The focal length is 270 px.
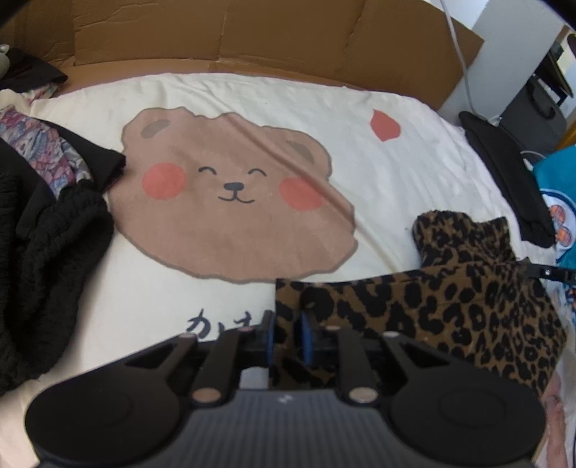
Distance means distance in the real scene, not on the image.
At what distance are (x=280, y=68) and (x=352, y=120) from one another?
0.579ft

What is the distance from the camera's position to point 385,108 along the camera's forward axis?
335 mm

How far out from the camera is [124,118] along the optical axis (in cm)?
20.4

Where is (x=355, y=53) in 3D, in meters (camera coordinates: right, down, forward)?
(0.114, -0.328, 0.331)

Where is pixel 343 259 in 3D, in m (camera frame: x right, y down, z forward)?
(0.042, 0.003, 0.192)

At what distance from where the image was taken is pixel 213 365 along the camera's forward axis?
0.07 metres

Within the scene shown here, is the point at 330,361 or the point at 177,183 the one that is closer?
the point at 330,361

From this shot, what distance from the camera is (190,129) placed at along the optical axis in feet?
0.70

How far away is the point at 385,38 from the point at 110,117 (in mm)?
408

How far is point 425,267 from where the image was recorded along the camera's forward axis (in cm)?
19.7

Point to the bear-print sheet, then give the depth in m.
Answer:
[359, 107], 0.315 m

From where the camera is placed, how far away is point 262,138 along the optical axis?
0.731 ft

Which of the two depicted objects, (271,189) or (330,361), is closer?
(330,361)

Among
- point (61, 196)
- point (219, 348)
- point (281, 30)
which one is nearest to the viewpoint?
point (219, 348)

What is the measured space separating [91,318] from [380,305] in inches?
7.35

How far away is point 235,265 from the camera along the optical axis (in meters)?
0.17

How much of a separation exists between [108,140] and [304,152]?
7.31 inches

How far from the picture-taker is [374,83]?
0.38 m

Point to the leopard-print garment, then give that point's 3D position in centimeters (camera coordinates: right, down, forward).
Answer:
[450, 305], at (12.8, 3.9, 17.5)
